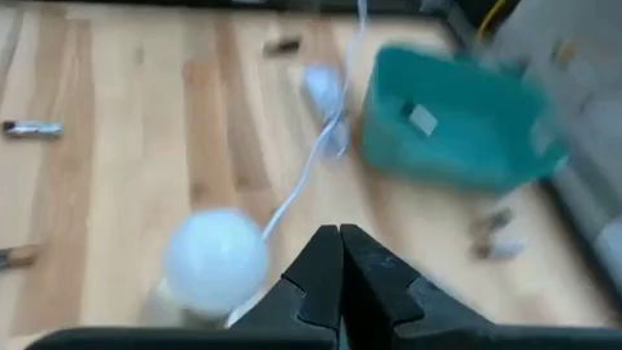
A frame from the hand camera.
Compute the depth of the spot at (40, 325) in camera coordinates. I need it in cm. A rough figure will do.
30 cm
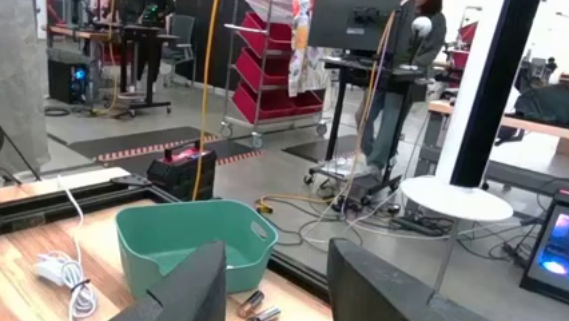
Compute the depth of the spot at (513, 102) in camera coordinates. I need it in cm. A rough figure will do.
270 cm
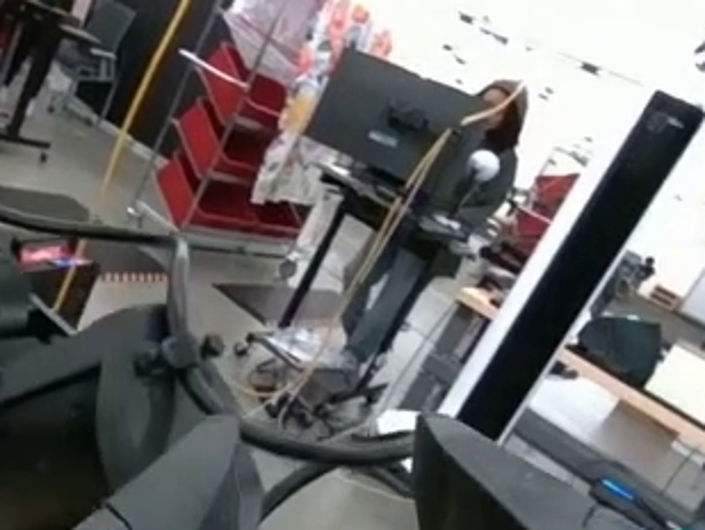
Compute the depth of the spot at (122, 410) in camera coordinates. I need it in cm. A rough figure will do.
19 cm
